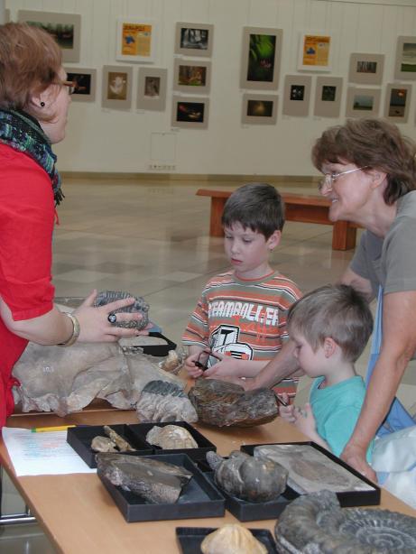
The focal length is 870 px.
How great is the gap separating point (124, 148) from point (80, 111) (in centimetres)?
117

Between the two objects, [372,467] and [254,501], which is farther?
[372,467]

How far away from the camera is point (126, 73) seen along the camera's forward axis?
17.8m

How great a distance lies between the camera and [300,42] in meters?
18.7

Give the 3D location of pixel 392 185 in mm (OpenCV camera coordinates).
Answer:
(648, -321, 3057)

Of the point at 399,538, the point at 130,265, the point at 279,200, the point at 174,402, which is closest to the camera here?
the point at 399,538

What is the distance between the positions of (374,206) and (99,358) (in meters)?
1.11

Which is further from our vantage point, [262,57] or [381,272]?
[262,57]

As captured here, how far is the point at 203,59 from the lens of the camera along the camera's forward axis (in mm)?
18219

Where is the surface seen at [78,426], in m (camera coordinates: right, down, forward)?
(-0.37, 0.43, 2.51)

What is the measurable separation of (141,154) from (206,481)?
53.8ft

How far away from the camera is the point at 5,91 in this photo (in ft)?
7.72

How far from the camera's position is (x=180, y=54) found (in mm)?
18094

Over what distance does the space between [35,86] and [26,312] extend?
2.01ft

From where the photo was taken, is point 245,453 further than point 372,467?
No

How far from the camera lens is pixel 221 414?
2635 mm

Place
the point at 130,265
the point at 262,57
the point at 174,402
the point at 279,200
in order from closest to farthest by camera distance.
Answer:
the point at 174,402 → the point at 279,200 → the point at 130,265 → the point at 262,57

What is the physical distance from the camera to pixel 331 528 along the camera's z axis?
164 centimetres

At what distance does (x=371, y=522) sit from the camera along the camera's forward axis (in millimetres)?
1727

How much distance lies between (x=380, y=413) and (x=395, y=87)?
17790 mm

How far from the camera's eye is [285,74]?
18.8 metres

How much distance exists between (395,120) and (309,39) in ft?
9.04

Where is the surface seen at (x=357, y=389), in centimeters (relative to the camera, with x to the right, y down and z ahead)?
(50, 37, 290)
